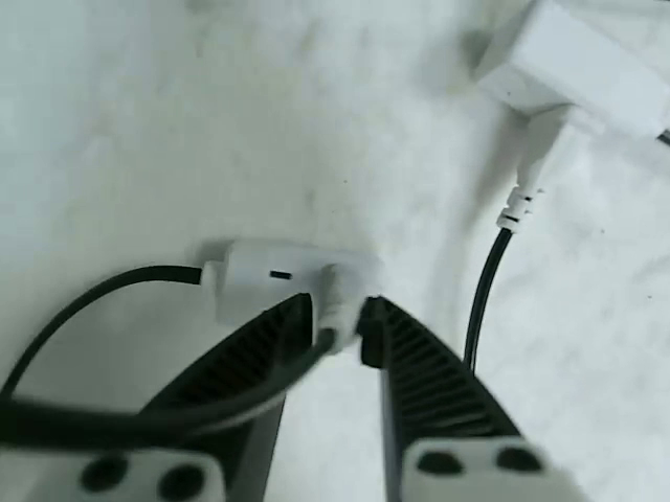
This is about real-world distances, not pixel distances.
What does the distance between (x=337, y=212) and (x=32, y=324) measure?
0.353 ft

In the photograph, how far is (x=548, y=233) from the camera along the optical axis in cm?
16.1

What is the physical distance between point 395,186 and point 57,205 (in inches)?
4.35

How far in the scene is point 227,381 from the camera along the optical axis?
0.332 feet

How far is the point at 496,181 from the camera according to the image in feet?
0.520

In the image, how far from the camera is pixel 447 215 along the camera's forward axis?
0.521 ft

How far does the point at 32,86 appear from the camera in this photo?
5.92 inches

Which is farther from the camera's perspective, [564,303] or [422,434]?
[564,303]

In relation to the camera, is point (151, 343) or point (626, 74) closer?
point (626, 74)

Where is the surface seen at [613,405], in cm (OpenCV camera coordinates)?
(9.5, 5.4, 16.6)

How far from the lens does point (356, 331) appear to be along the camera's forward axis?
4.97 inches

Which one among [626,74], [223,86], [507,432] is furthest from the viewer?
[223,86]

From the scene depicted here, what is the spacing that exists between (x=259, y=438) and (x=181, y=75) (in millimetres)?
116

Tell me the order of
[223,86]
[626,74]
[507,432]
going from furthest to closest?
[223,86], [626,74], [507,432]

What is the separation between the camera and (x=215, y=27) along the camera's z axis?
151mm

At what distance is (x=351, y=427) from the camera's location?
16.3cm

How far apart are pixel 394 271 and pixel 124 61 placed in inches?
4.35

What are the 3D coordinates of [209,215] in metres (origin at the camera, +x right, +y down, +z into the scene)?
(-0.045, -0.012, 0.156)

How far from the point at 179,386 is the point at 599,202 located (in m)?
0.143

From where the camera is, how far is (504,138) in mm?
158

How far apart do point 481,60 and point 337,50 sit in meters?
0.047

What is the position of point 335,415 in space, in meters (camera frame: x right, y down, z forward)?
(-0.003, 0.057, 0.163)
